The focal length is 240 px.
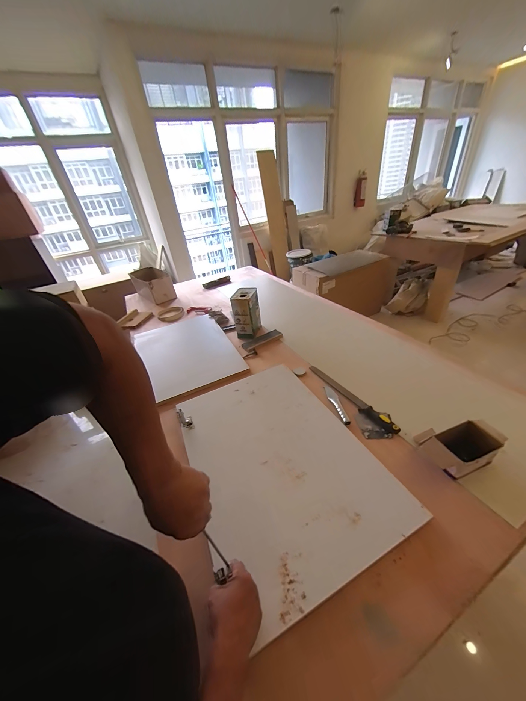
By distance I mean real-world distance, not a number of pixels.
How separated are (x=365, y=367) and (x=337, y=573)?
1.031 m

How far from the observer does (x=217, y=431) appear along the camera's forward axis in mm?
817

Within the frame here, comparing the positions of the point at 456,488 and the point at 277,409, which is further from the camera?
the point at 277,409

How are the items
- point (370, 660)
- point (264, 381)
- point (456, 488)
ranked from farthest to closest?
point (264, 381), point (456, 488), point (370, 660)

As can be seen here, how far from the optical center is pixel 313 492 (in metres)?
0.627

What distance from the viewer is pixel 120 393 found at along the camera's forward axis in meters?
0.324

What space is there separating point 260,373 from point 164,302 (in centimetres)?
126.6

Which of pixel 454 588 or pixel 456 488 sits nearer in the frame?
pixel 454 588

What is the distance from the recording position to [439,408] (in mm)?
1226

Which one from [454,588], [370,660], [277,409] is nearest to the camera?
[370,660]

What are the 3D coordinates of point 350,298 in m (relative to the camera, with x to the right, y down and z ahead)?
(0.905, -0.541, 2.520)

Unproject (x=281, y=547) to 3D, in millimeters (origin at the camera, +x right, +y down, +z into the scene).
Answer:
(42, 436, 540)

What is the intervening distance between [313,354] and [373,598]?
112.3cm

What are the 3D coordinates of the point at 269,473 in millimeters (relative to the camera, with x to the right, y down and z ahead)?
(17, 344, 682)

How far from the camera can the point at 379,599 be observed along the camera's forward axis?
47.0 centimetres

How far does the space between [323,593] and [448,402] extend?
114.6cm

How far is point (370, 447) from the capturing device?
0.738 m

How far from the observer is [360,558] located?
505 millimetres

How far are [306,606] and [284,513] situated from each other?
0.164 m

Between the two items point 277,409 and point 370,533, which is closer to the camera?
point 370,533

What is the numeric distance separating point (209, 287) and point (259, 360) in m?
1.295

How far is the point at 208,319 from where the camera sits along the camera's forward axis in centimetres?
155.6

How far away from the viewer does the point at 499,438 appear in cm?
63.2
